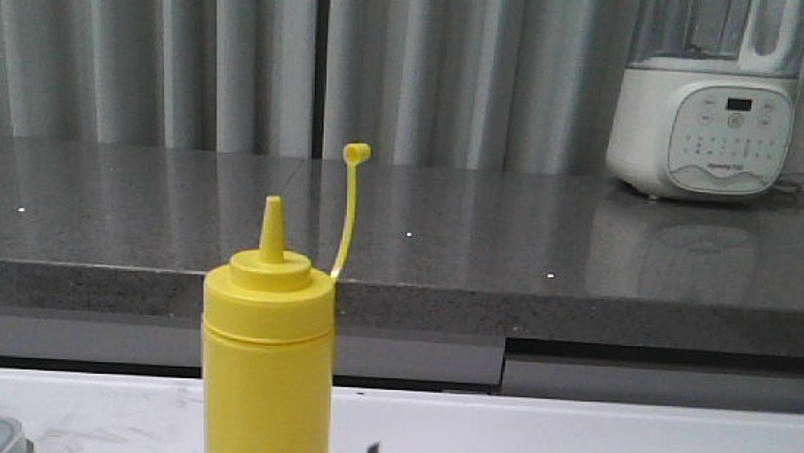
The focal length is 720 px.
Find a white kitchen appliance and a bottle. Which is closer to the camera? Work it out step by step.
White kitchen appliance: pixel (705, 115), depth: about 88.4 cm
Bottle: pixel (268, 318), depth: about 31.1 cm
Compare the depths: 31.1 < 88.4
Answer: bottle
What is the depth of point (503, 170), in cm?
114.7
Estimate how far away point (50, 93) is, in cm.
115.4
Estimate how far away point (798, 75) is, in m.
0.898
